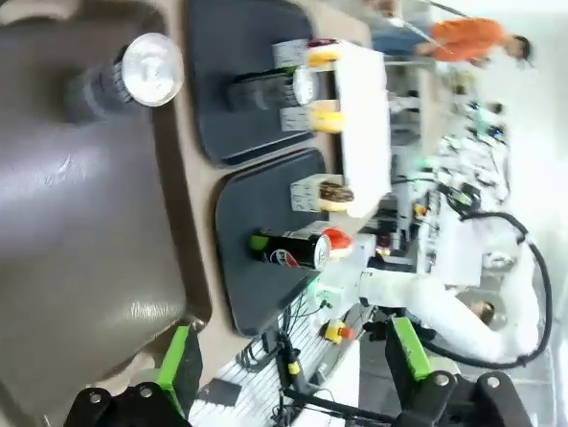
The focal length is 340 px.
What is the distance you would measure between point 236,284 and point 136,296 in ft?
0.586

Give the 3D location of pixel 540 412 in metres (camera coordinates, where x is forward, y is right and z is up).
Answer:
(2.588, 2.848, -2.134)

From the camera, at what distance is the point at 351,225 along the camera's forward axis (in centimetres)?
90.4

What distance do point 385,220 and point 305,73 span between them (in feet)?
8.072

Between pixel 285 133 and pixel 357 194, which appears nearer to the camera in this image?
pixel 285 133

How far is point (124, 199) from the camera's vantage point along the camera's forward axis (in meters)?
0.333

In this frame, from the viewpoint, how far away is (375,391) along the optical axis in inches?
111.87

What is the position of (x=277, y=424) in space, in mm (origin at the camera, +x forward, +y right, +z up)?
(888, -20, -619)

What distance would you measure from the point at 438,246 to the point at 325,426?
1893 millimetres

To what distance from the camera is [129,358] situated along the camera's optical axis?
1.118 ft

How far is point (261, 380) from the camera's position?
859 millimetres

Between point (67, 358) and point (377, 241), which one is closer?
point (67, 358)

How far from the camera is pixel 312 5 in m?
0.644

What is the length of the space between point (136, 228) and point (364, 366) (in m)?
3.290

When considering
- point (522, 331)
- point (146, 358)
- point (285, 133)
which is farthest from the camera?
point (522, 331)

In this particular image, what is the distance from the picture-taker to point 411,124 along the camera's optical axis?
101.78 inches

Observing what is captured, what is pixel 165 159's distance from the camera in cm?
36.8

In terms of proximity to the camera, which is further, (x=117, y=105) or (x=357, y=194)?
(x=357, y=194)

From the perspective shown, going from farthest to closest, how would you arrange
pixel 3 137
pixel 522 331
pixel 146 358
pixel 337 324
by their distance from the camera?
pixel 337 324 → pixel 522 331 → pixel 146 358 → pixel 3 137

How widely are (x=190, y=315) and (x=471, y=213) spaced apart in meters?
0.845

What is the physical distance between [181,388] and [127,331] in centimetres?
28.9

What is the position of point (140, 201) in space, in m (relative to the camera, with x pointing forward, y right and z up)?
(0.350, -0.154, 0.014)

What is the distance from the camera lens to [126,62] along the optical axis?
0.197 meters
